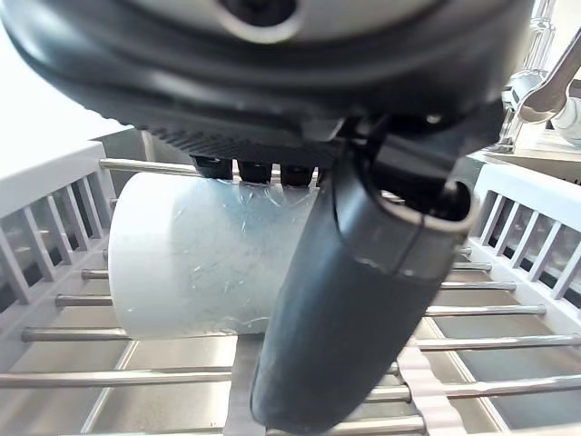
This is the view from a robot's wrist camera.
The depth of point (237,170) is 11 cm.
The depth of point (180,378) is 14 cm.
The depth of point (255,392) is 8 cm.
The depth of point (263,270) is 10 cm.
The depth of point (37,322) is 17 cm.
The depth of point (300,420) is 8 cm.
